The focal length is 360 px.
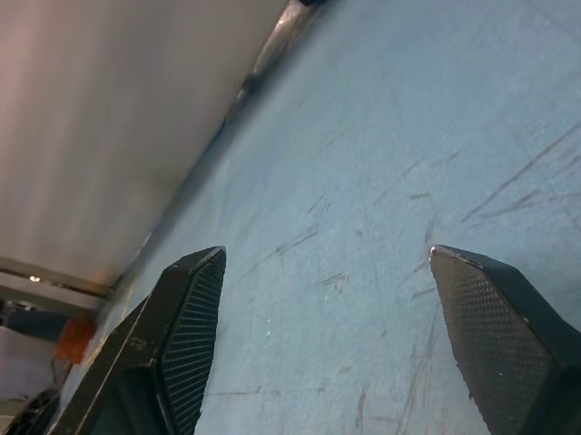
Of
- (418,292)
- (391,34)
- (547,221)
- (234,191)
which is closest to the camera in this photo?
(547,221)

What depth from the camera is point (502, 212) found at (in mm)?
122

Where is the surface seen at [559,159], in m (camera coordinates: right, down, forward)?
(0.086, -0.018, 0.113)

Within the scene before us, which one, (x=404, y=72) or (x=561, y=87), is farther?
(x=404, y=72)

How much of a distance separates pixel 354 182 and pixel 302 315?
0.261 feet

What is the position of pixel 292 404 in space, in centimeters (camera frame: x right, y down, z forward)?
(0.2, 9.0, 17.2)

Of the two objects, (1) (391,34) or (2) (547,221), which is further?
(1) (391,34)

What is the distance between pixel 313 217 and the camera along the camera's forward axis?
0.745ft

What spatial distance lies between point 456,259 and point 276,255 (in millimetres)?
168

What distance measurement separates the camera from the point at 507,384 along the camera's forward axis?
0.226 ft

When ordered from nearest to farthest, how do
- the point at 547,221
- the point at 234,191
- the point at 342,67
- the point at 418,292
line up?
1. the point at 547,221
2. the point at 418,292
3. the point at 342,67
4. the point at 234,191

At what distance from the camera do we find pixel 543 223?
0.359 ft

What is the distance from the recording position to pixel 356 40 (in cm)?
28.7

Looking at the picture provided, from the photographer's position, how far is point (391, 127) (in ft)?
0.637

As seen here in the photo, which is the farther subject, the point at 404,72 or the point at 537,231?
the point at 404,72

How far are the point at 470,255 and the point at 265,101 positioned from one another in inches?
15.46

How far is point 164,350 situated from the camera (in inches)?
2.46

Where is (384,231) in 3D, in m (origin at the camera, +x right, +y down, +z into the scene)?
(0.045, 0.006, 0.167)

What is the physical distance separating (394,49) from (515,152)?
0.131 m

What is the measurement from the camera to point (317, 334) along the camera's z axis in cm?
17.9

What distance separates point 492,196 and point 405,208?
40 mm

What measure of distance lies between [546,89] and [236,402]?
21.8 centimetres

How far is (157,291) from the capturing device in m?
0.075
